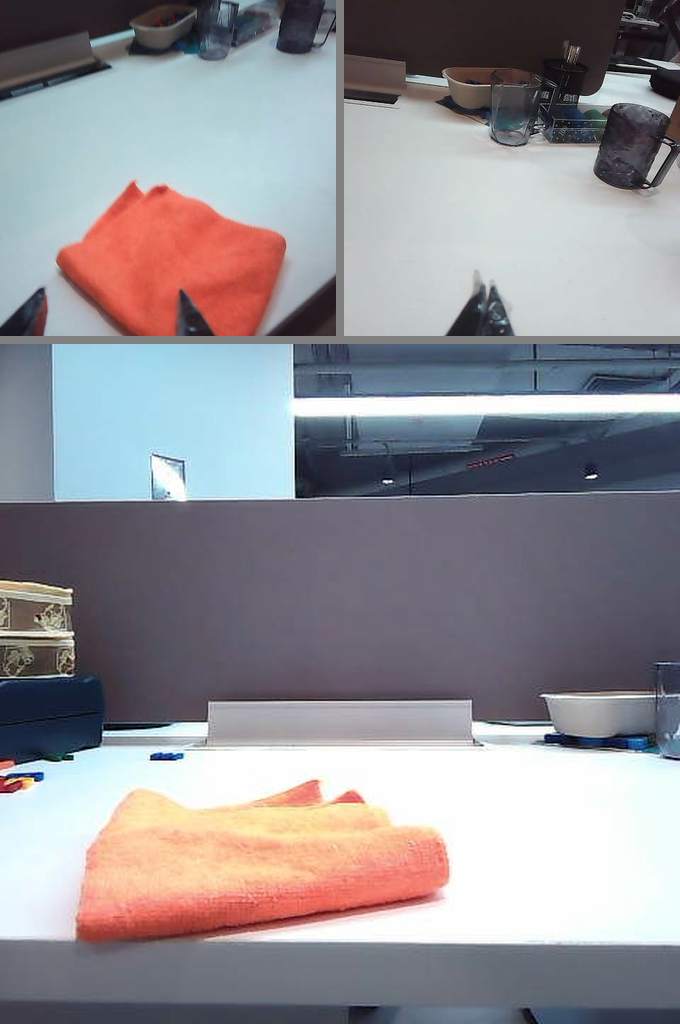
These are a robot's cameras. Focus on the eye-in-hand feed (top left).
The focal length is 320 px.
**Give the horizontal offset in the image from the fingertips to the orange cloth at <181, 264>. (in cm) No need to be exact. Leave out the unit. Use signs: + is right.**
+4

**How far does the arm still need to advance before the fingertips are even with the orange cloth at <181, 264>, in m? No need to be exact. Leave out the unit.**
0.16

